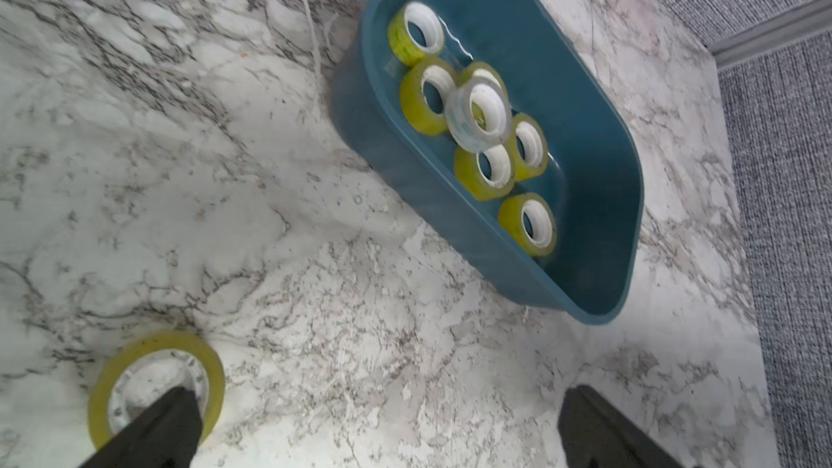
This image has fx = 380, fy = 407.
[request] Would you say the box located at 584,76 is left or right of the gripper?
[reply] Confirmed: right.
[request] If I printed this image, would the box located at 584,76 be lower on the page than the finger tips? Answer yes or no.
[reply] No.
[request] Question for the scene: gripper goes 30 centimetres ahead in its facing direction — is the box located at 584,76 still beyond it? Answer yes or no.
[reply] no
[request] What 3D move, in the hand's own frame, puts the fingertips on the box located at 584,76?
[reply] Go 15.6 centimetres to the right, 2.9 centimetres up and 22.4 centimetres forward.
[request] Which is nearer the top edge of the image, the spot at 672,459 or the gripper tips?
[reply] The gripper tips are closer to the top edge than the spot at 672,459.
